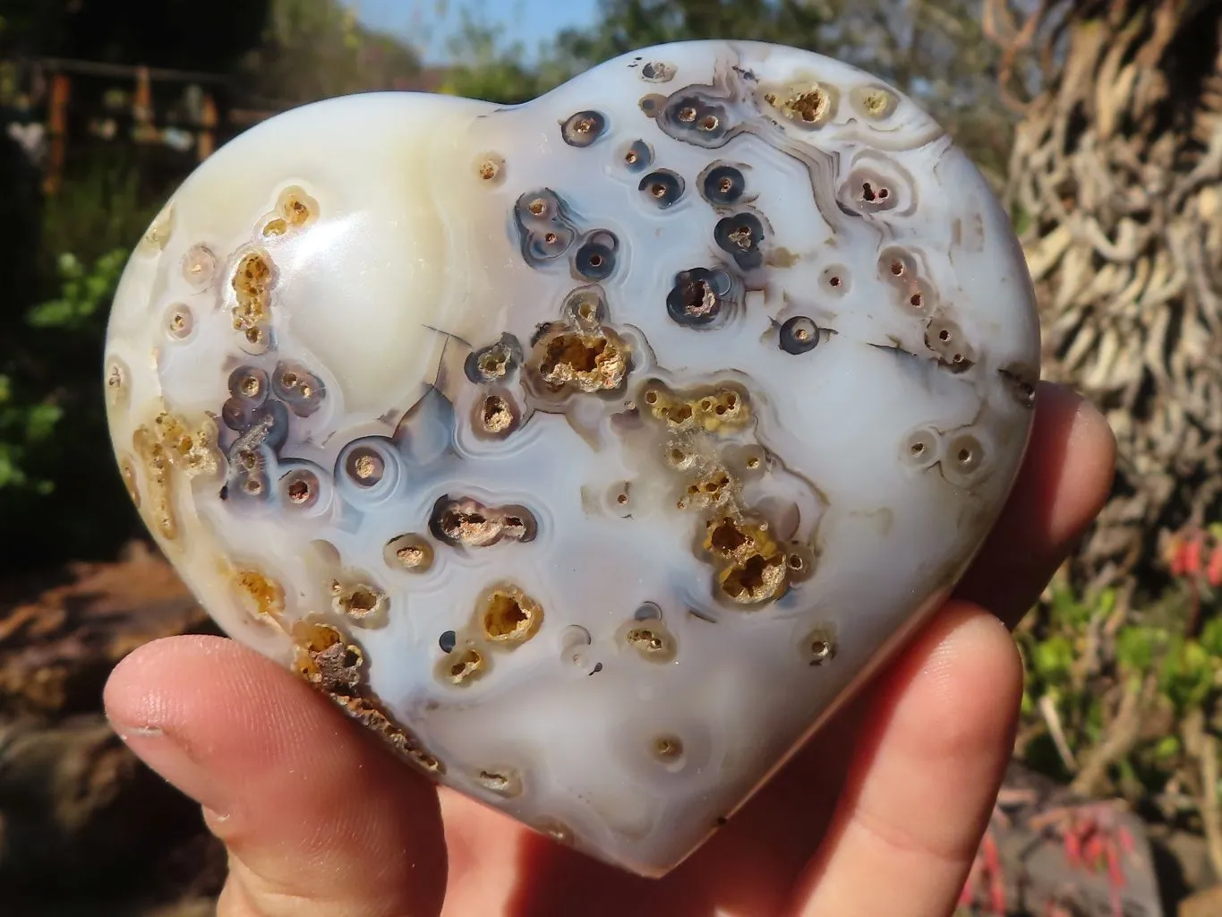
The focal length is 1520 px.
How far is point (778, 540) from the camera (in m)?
0.148
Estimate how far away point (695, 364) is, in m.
0.147
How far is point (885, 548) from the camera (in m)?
0.148
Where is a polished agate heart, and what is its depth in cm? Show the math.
Pixel: (582, 415)
Opposite edges: (120, 452), (1037, 372)
Size in pixels = √((1037 - 120)² + (452 - 372)²) = 920 px
Physical size ≈ 9.0 cm
Distance from the camera = focal length · physical size / size in pixels = 1520 · 9.0 / 920 = 14.9 cm
